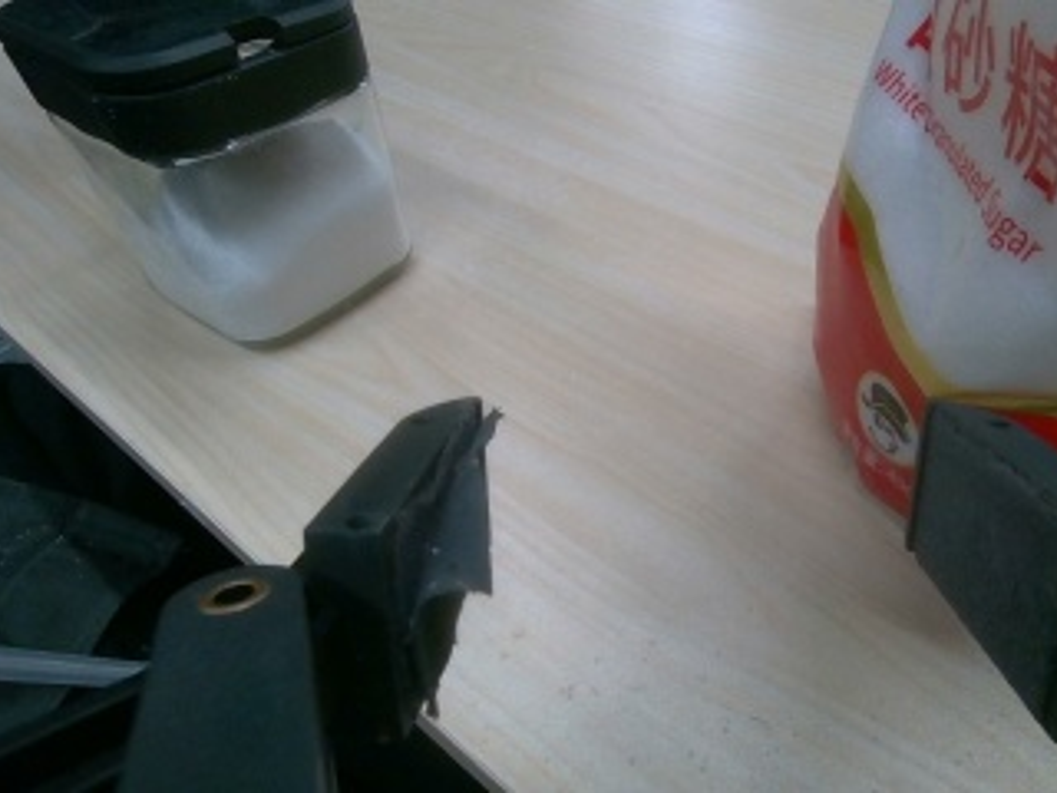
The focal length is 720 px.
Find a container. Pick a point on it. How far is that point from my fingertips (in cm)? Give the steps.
Where the fingertips would meet: pixel (689, 451), depth ≈ 11.2 cm
Container: pixel (209, 97), depth ≈ 17.1 cm
Ahead = object depth − fingertip depth = 17.1 − 11.2 = 5.9 cm
Right of the fingertips ≈ -11.1 cm
Down from the fingertips ≈ -8.1 cm
Straight-line distance = √(ahead² + right² + down²) = √(5.9² + (-11.1)² + (-8.1)²) = 15.0 cm
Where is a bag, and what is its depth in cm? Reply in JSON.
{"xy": [1055, 265], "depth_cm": 11.2}
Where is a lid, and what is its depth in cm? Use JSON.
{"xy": [173, 74], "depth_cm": 16.7}
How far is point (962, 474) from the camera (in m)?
0.090
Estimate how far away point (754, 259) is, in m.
0.263
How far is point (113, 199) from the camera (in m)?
0.208
